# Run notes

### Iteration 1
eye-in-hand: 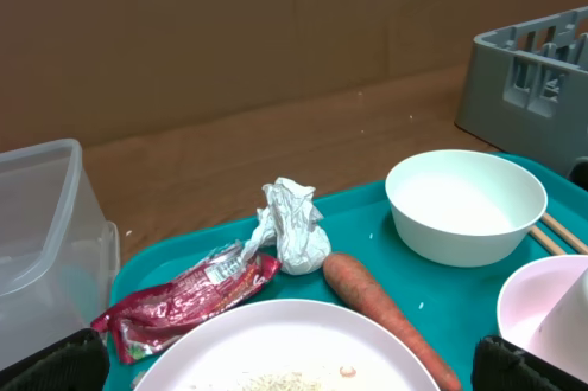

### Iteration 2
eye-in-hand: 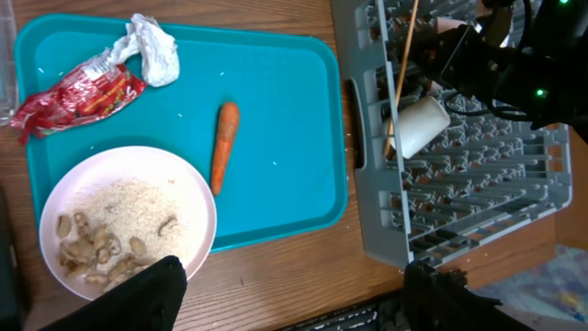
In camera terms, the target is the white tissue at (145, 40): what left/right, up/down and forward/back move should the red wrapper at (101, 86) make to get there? 5.6 cm to the right, then 4.9 cm up, then 1.1 cm back
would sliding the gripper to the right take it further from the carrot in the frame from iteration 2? Yes
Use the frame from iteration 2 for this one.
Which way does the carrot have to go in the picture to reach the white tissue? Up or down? Up
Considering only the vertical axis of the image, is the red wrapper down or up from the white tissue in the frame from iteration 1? Down
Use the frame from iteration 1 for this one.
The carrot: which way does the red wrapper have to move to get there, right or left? Right
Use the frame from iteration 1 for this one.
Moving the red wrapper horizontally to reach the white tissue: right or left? Right
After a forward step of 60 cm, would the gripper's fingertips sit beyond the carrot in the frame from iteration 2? Yes
